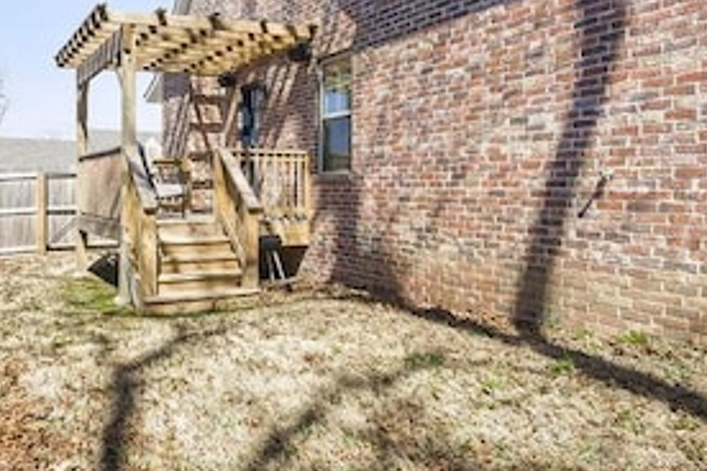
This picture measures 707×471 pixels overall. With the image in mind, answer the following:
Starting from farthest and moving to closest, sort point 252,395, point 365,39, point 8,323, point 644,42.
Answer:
point 365,39
point 8,323
point 644,42
point 252,395

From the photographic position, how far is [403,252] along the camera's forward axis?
8.30m

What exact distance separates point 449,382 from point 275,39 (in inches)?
247

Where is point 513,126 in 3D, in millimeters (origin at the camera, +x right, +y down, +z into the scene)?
(1518, -1042, 6858)

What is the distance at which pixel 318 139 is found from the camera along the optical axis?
9894mm

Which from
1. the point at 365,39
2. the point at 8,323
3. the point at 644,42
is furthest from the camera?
the point at 365,39

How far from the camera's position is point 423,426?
413 cm

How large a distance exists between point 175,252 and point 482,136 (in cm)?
362

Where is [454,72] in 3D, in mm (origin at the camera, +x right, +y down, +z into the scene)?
(1065, -1722, 7589)

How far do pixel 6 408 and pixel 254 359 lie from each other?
5.45ft

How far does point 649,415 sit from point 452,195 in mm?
3774

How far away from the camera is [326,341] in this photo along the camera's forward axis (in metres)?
5.83

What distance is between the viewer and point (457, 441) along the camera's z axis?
392 cm

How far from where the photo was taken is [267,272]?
33.2 ft

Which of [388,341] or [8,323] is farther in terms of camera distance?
[8,323]

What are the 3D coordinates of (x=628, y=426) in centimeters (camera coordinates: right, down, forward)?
(152, 105, 405)

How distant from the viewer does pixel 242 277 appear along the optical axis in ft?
26.8

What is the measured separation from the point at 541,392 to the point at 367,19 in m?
5.73

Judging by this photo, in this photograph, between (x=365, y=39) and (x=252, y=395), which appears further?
(x=365, y=39)

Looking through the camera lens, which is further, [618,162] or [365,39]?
[365,39]

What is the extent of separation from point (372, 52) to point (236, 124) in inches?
156

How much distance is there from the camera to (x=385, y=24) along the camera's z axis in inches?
339

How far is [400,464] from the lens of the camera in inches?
144
